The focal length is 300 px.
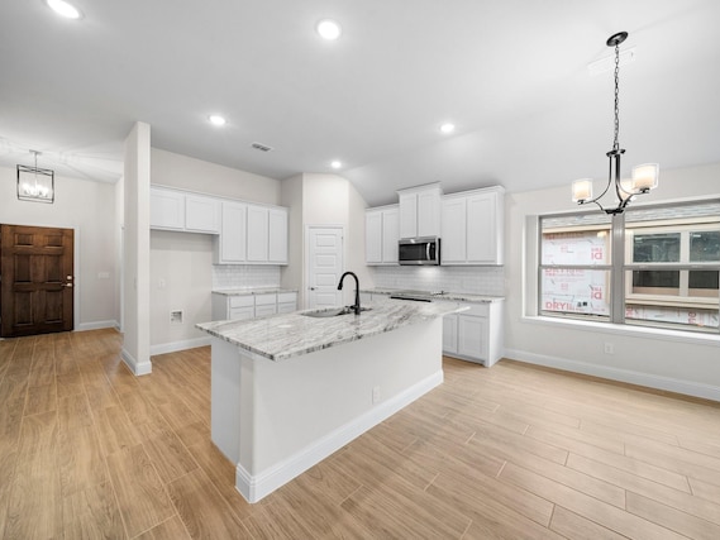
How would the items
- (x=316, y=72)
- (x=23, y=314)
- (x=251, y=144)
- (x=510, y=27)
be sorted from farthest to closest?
1. (x=23, y=314)
2. (x=251, y=144)
3. (x=316, y=72)
4. (x=510, y=27)

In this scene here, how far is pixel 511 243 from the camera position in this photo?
4.33m

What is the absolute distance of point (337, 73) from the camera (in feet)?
8.66

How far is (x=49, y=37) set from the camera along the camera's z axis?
7.64 ft

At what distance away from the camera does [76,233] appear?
6.16 m

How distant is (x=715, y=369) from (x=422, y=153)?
4.15m

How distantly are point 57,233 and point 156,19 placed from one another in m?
5.88

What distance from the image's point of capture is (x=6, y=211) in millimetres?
5500

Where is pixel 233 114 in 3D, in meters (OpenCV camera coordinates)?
(-1.40, -1.74, 3.43)

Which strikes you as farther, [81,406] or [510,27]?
[81,406]

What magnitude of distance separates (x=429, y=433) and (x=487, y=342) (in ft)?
6.43

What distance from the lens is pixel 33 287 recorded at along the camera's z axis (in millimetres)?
5759

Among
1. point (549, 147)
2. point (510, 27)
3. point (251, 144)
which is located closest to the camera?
point (510, 27)

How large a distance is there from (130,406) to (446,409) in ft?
9.77

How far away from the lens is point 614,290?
12.4 ft

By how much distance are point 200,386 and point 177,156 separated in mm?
3452

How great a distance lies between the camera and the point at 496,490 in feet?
5.97

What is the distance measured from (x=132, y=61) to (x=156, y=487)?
3175mm

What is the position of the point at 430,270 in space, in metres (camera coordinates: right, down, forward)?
(1.27, 0.00, 5.30)

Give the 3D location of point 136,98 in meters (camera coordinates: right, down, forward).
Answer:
(-2.24, -1.73, 3.14)

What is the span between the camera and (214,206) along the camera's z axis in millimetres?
4819

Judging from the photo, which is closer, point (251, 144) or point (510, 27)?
point (510, 27)

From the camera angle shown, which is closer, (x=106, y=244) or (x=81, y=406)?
(x=81, y=406)
